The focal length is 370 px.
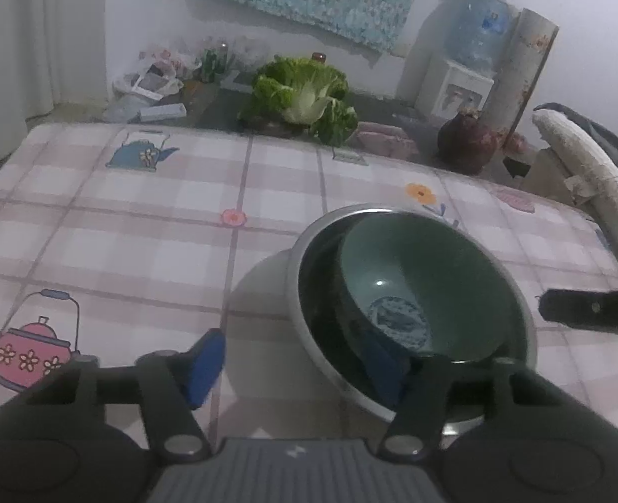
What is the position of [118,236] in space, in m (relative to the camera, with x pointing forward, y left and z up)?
(0.258, 0.145, 0.011)

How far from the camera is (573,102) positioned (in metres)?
1.690

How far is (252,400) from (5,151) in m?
1.404

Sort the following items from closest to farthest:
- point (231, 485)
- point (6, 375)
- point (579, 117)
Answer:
point (231, 485) < point (6, 375) < point (579, 117)

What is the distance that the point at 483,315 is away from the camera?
0.220 m

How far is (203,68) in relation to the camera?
1565 mm

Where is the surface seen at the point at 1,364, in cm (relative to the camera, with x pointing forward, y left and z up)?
(16.4, 18.9, -7.1)

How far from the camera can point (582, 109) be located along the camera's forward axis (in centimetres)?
171.2

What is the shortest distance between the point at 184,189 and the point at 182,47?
5.711 ft

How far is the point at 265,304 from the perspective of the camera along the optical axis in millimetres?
247

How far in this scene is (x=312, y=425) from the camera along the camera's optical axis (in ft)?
0.640

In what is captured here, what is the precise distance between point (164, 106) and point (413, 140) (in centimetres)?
115.6

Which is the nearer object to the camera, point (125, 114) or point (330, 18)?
point (125, 114)

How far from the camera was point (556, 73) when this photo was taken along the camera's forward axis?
5.207ft

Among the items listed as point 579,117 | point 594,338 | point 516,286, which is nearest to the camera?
point 516,286

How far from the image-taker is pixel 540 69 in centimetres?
154.3

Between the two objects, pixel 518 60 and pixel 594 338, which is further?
pixel 518 60

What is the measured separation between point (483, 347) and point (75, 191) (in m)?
0.338

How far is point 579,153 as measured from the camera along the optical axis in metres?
0.556

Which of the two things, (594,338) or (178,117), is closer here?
(594,338)

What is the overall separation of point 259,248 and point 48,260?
0.537ft

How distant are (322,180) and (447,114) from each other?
1.685 m

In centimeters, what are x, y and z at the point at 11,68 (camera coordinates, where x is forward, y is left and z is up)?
(90.0, 107.0, 66.3)
